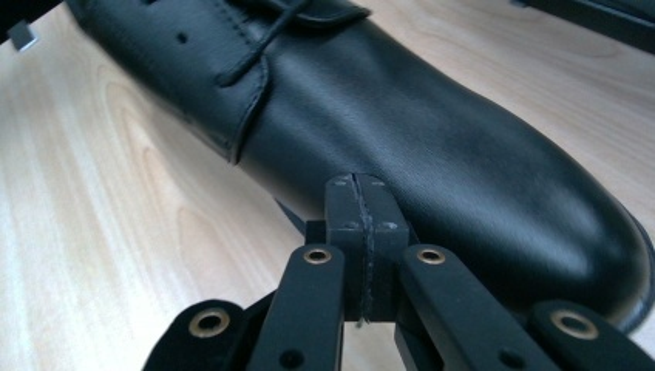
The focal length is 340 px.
Q: how far is it the surface at (342, 16) to the surface at (570, 212)
In cm, please. Round it.
A: 10 centimeters
Q: Give me the range from the camera to the surface at (581, 282). In cm, please. Round it.
A: 8 centimeters
Q: How far away from the viewer does the surface at (125, 325) sit, in cm? Round it.
A: 17 centimeters
Q: Determine whether the surface at (342, 16) is positioned farther from the camera than the surface at (363, 237).
A: yep
Q: Estimate how far from the lens the surface at (331, 70) is. In cm, please. Round it.
A: 12 centimeters
Q: For this image, is the camera closer to the surface at (570, 212) or not, when compared with the surface at (640, 163)?
A: yep
